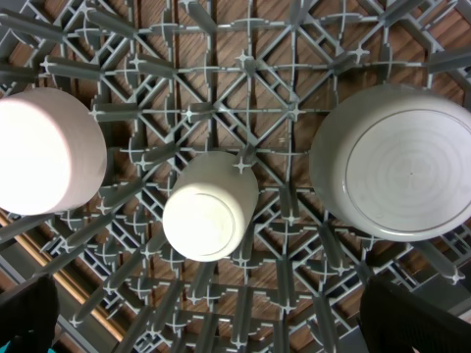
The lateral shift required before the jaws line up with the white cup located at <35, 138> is 14 centimeters left.
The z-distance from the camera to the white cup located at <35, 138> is 25 centimeters.
